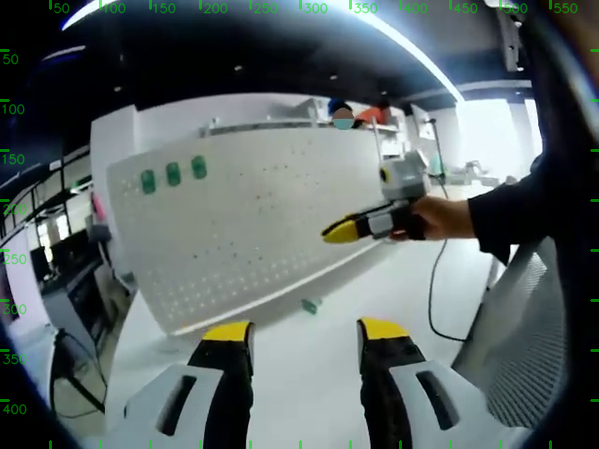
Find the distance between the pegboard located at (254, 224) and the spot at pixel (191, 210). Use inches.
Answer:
About 5.2 in.
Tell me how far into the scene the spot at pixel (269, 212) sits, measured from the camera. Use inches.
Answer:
About 16.2 in.
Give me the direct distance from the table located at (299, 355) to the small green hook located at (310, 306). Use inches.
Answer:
About 4.6 in.
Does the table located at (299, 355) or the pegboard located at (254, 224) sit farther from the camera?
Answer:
The pegboard.
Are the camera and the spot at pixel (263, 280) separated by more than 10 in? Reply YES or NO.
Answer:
YES.
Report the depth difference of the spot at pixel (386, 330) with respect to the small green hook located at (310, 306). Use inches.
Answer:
About -11.2 in.
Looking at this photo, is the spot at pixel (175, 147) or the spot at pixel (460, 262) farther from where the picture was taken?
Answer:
The spot at pixel (460, 262).
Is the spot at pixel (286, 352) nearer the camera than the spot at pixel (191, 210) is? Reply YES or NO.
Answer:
YES.
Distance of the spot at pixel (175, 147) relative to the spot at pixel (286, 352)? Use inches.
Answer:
About 16.0 in.
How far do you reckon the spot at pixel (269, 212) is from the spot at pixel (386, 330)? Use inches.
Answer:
About 14.0 in.
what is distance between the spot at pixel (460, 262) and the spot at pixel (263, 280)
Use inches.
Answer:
About 19.5 in.
